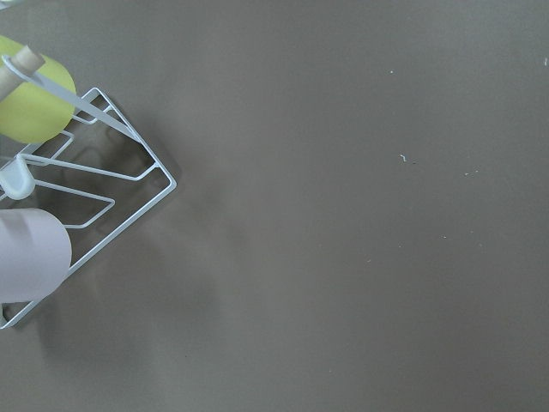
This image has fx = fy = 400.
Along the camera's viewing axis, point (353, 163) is 0.39 meters out.
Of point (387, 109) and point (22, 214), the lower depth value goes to point (22, 214).
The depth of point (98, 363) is 0.40 meters.
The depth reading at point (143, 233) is 0.41 meters.
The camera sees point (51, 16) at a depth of 0.43 meters.
